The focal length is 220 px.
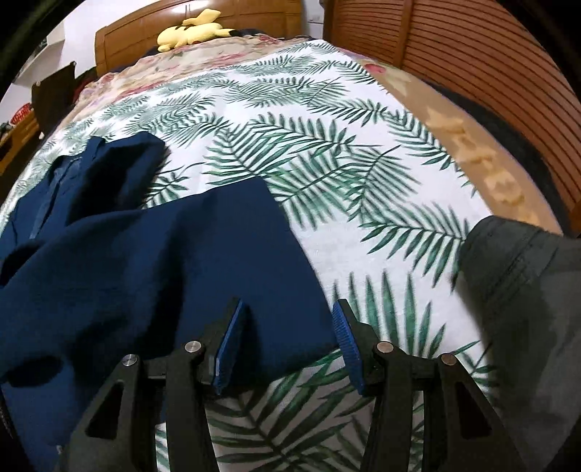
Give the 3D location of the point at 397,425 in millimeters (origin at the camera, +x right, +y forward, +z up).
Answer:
(28, 41, -48)

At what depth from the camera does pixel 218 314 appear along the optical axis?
0.112m

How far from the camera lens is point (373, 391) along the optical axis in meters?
0.061

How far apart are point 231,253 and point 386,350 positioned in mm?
100

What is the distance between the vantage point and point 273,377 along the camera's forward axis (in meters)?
0.094

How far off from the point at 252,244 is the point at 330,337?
7.0 cm

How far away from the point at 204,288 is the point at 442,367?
12.3 centimetres

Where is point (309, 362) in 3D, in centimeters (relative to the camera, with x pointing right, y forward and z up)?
(0.8, 9.5, -5.4)

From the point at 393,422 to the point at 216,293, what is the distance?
0.105 meters

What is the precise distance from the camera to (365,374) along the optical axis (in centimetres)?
6.4

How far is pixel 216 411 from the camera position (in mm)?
88

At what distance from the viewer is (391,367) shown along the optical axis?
63 millimetres

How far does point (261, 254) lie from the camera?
0.424ft

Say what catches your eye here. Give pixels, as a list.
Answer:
- grey cloth (527,283)

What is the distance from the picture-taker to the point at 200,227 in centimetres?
13.9
